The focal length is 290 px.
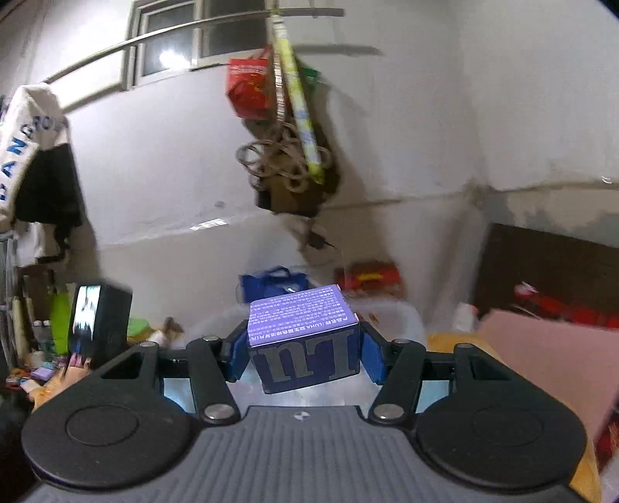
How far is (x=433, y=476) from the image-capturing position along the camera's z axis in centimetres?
3.6

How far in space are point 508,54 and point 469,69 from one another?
0.299m

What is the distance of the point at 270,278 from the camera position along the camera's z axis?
3.535ft

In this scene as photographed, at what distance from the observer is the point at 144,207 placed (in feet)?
3.380

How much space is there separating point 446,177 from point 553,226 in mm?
516

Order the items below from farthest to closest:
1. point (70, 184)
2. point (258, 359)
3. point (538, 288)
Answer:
point (70, 184), point (538, 288), point (258, 359)

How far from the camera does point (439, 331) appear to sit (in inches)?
45.73

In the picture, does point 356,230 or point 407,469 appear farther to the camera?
point 356,230

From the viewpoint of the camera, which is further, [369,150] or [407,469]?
[369,150]

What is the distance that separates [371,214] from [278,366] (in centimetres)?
106.1

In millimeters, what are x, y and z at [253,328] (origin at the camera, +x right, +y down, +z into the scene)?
(-23, 29, 120)

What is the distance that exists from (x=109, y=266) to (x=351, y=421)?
1.333 metres

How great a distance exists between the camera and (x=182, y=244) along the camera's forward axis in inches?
42.20

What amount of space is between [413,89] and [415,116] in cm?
13.2

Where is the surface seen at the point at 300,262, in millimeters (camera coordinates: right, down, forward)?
(-26, 11, 1127)

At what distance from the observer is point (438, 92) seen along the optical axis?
1.037 m

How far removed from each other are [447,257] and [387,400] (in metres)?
1.267

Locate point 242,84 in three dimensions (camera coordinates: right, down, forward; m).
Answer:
(-0.211, -0.571, 0.800)

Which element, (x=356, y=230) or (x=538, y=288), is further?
(x=356, y=230)

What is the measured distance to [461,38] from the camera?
968 mm

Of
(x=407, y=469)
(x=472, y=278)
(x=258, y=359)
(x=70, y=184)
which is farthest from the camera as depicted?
(x=472, y=278)

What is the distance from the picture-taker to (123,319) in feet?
0.705

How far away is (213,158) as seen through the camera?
102.6 cm
